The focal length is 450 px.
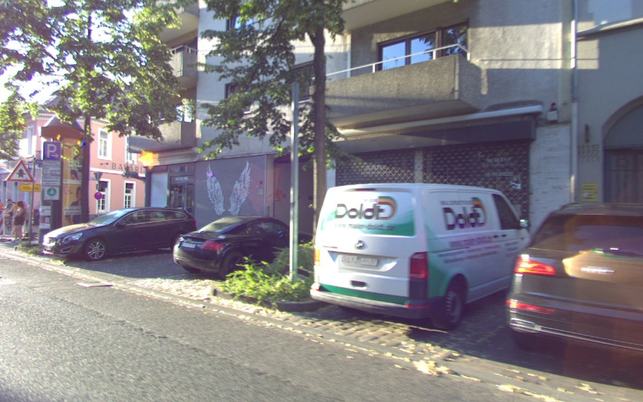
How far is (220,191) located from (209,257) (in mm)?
9630

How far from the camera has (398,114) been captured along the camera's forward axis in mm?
12736

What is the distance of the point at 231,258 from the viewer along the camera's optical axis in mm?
9484

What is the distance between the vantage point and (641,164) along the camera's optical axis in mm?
9984

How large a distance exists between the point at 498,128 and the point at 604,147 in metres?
2.20

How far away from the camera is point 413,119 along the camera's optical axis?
13.0 m

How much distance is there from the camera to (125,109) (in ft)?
45.8

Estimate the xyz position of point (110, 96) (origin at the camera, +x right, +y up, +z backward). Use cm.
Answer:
(-659, 316, -1382)

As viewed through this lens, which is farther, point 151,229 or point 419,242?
point 151,229

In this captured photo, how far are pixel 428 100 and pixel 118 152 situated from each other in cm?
3266

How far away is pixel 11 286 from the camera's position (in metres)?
8.71

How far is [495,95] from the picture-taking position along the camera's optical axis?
11569 mm

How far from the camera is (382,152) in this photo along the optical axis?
1335 cm

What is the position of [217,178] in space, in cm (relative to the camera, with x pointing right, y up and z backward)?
(-433, 93, -1865)

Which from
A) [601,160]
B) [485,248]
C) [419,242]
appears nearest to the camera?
[419,242]

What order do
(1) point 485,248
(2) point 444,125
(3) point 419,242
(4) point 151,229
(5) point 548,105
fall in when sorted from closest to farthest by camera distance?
(3) point 419,242, (1) point 485,248, (5) point 548,105, (2) point 444,125, (4) point 151,229

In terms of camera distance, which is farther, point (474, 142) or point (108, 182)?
point (108, 182)

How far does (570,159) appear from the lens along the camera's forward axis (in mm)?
10456

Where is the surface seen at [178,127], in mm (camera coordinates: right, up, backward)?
(-6245, 3125, -19348)

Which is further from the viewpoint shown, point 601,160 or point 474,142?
point 474,142

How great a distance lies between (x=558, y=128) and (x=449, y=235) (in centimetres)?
654

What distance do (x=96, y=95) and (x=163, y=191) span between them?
838cm

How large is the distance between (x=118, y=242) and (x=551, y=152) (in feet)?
38.3
